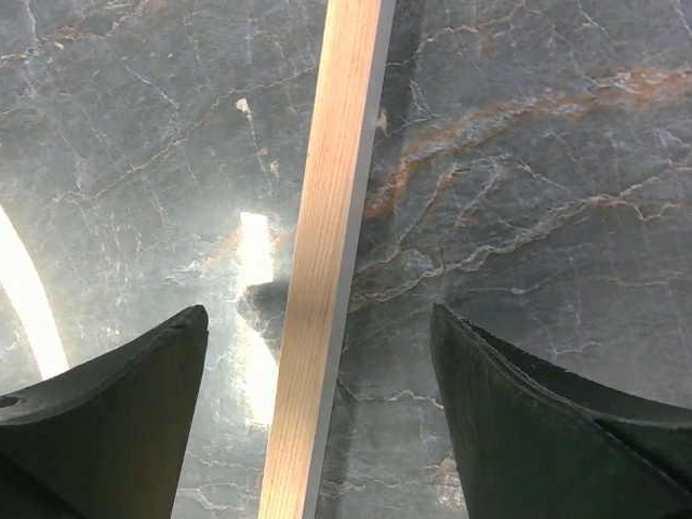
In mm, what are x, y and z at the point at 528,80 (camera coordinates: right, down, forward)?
(54, -53, 142)

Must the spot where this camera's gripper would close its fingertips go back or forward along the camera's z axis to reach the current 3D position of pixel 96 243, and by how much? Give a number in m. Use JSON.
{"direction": "forward", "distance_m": 0.035}

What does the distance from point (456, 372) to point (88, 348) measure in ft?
0.506

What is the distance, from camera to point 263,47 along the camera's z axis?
16.0 centimetres

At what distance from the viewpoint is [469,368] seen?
11.2 centimetres

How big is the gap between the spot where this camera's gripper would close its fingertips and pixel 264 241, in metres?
0.036

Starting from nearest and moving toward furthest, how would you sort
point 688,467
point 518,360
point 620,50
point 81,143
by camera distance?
point 688,467
point 518,360
point 620,50
point 81,143

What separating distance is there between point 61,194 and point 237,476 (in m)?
0.135

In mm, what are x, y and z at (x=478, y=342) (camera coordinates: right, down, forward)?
(31, 19, 110)

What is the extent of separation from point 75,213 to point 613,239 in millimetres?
195

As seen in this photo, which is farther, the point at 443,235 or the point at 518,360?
the point at 443,235

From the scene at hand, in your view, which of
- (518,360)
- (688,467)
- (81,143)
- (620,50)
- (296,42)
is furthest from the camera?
(81,143)

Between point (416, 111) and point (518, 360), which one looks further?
point (416, 111)

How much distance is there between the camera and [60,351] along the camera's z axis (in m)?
0.195

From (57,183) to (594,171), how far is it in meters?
0.197

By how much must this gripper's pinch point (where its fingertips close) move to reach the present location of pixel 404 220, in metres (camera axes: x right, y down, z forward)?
(0.028, -0.031, 0.005)

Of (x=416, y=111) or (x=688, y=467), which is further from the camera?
(x=416, y=111)

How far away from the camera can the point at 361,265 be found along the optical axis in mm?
159

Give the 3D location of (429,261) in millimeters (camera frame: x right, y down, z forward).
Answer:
(27, 1, 154)

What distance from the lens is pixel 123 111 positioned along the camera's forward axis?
0.575 ft

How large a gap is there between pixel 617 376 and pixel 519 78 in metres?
0.094

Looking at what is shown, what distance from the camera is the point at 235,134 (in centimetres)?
16.5

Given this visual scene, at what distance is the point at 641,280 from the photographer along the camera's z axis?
14.0cm

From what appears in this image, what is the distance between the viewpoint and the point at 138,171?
0.578ft

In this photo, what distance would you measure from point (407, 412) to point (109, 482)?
0.103 metres

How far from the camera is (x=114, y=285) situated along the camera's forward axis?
0.184 metres

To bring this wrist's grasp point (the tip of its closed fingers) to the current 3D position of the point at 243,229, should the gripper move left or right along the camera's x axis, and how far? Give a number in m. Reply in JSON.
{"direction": "left", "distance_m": 0.028}
